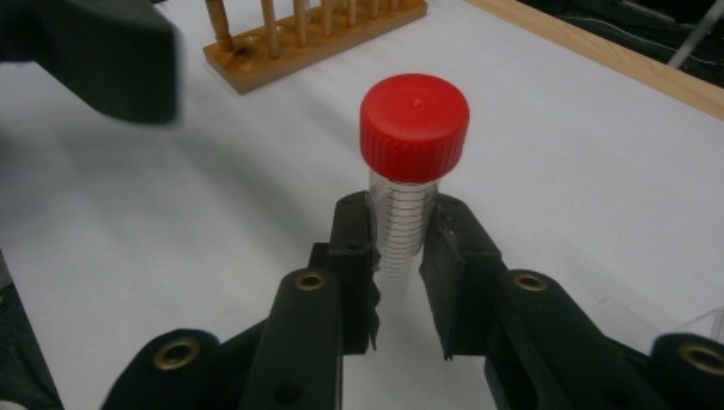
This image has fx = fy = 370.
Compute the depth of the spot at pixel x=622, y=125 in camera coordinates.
12.6 inches.
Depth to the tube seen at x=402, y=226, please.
3.3 inches.
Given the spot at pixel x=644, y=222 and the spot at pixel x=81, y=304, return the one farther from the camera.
The spot at pixel x=644, y=222.
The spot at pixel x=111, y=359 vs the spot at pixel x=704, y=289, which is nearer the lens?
The spot at pixel x=111, y=359.
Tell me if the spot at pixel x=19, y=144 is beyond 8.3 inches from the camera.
Yes.
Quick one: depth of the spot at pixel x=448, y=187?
10.8 inches.
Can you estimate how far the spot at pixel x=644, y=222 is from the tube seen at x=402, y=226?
10.2 inches.
